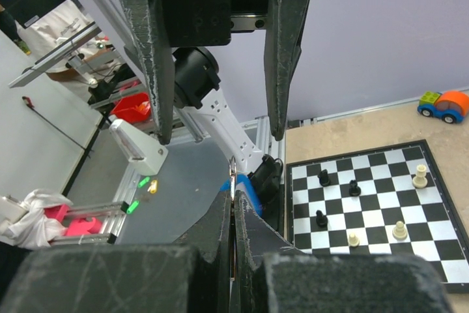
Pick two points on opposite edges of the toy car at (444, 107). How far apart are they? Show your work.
Real size ≈ 6.3 cm
Edge pixels: (441, 119), (449, 91)
Size in the image = √((449 − 441)² + (119 − 91)²) = 29 px
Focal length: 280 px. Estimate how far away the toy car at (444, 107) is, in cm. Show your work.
Distance from the camera = focal length × real size / size in the image = 280 × 6.3 / 29 = 60.8 cm
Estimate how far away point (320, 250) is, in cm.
56.4
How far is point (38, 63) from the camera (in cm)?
100.3
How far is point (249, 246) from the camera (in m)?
0.076
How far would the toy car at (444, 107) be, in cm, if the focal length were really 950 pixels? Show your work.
Distance from the camera = focal length × real size / size in the image = 950 × 6.3 / 29 = 206.4 cm
